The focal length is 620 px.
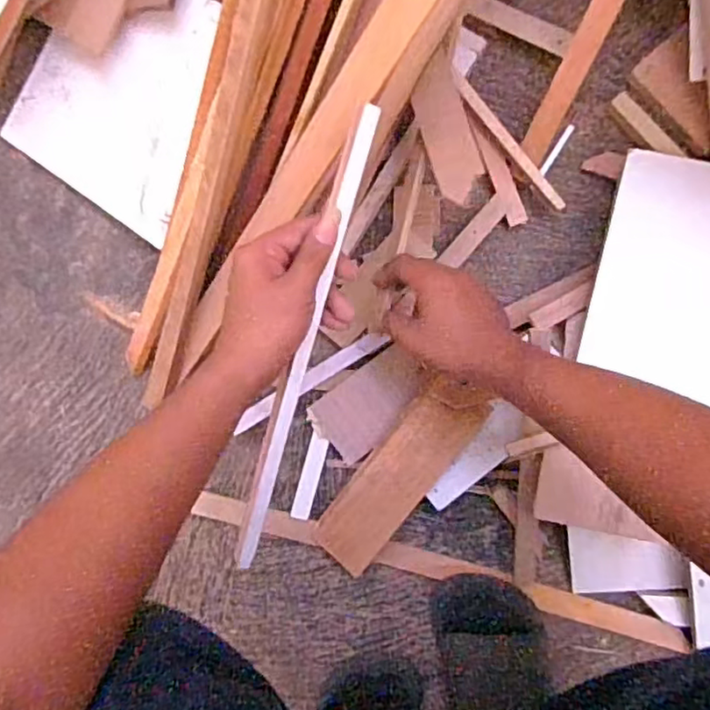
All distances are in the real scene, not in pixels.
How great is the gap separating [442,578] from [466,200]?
40.5 cm

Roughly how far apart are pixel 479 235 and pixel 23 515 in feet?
1.98

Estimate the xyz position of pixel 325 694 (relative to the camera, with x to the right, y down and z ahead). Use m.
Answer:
(-0.032, 0.366, 0.671)

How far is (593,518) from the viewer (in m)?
0.64

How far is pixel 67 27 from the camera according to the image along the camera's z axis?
0.66 metres

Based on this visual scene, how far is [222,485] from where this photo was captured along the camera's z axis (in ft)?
2.33

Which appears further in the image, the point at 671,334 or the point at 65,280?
the point at 65,280

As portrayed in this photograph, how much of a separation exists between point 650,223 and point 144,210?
0.52 m

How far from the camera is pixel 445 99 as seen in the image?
564mm

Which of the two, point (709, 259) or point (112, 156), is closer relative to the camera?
point (709, 259)

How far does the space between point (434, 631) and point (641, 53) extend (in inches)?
25.49

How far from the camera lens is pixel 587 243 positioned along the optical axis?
2.218ft

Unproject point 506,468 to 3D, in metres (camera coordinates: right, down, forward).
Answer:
(0.155, 0.117, 0.639)

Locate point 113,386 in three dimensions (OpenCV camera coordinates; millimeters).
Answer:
(-279, 37, 720)

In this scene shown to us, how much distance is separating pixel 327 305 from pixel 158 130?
1.076 ft

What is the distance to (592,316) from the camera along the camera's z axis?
60.2 centimetres

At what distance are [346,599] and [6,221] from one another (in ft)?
1.91

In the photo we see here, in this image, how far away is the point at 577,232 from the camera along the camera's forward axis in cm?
67.6

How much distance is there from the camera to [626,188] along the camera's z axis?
614 millimetres

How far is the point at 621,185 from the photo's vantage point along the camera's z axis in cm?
61.6
